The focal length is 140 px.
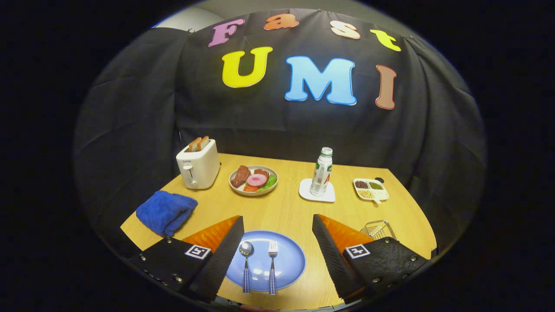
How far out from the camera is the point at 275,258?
256 millimetres

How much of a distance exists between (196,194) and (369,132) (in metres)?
0.865

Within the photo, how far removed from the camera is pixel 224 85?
61.8 centimetres

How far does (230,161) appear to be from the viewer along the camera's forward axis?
2.517 ft

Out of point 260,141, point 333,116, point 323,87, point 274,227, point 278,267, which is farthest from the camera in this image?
point 260,141

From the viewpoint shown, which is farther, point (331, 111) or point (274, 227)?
point (331, 111)

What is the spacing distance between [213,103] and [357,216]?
926mm

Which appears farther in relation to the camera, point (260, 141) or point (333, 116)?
point (260, 141)

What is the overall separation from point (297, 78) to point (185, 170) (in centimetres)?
66.1

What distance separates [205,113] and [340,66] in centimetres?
79.3

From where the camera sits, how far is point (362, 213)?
1.336 feet

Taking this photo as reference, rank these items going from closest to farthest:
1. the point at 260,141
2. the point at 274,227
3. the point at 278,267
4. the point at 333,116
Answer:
the point at 278,267 < the point at 274,227 < the point at 333,116 < the point at 260,141

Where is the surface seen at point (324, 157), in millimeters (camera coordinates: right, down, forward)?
(140, -16, 446)

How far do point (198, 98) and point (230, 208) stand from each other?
29.57 inches

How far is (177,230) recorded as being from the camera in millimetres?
297

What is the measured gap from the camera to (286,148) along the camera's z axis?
748 mm

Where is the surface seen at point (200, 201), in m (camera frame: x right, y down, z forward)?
(-0.300, 0.170, 0.449)

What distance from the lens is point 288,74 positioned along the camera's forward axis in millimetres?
550

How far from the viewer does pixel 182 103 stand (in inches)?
27.85

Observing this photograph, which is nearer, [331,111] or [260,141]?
[331,111]

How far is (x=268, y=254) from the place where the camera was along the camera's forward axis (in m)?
0.268

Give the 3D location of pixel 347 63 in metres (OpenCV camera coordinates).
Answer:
(0.315, -0.538, 0.461)

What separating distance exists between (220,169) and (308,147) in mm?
470
